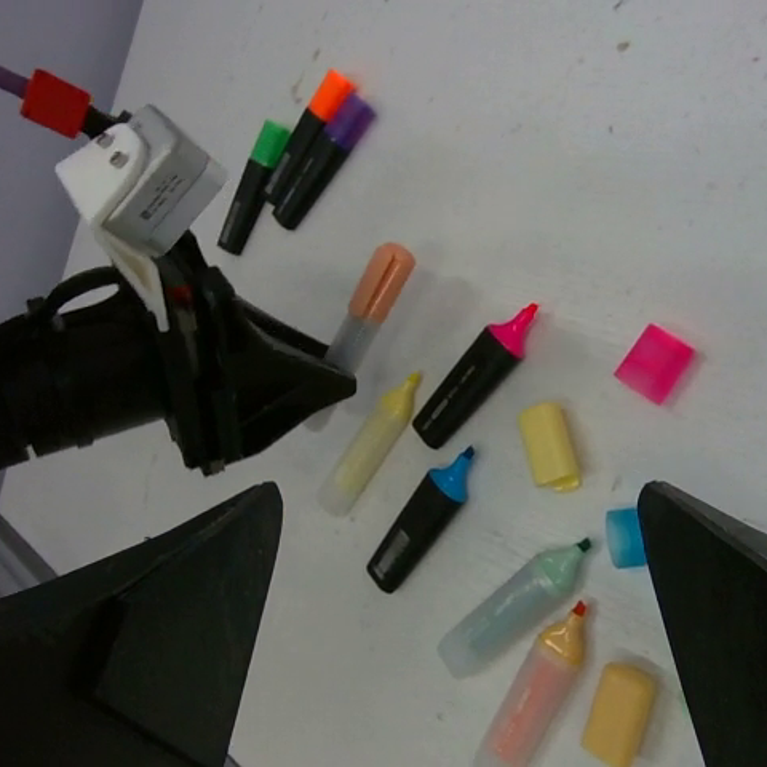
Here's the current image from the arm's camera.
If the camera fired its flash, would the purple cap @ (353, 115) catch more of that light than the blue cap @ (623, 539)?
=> no
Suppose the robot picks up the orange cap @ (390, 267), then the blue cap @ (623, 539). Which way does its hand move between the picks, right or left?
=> right
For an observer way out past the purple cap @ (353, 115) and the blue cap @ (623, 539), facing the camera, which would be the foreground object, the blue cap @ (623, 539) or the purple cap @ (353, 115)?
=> the purple cap
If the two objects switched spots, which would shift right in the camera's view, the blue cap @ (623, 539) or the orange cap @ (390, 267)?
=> the orange cap
